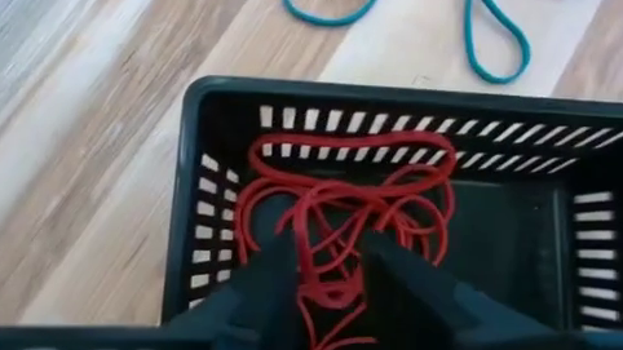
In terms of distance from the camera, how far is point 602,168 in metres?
0.15

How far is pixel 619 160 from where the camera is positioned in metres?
0.14

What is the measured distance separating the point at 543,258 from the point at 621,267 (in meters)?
0.03

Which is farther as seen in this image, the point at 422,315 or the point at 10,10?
the point at 10,10

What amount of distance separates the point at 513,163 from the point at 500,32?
68mm

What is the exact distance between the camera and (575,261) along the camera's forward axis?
0.16m

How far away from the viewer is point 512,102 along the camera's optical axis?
0.12 m

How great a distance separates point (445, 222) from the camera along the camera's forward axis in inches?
6.30

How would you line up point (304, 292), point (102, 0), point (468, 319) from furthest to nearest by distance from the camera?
1. point (102, 0)
2. point (304, 292)
3. point (468, 319)

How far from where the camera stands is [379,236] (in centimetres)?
10.3

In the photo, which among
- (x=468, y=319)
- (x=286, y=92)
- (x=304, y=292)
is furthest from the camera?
(x=304, y=292)

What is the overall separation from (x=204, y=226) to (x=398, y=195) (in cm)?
7.0

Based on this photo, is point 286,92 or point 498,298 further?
point 498,298

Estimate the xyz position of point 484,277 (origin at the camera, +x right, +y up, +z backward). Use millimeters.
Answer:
(67, -39, -164)

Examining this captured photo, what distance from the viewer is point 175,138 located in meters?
0.17

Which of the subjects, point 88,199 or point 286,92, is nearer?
point 286,92

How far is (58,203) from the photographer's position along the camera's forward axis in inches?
6.24

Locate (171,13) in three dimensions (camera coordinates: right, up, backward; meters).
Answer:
(-0.059, 0.068, -0.175)

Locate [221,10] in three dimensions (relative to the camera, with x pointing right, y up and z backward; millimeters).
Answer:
(-38, 70, -177)

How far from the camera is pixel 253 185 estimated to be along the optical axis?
0.15 metres

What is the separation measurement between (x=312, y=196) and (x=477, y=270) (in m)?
0.07

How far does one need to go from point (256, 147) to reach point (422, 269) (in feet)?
0.24

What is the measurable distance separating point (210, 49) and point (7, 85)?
0.273ft
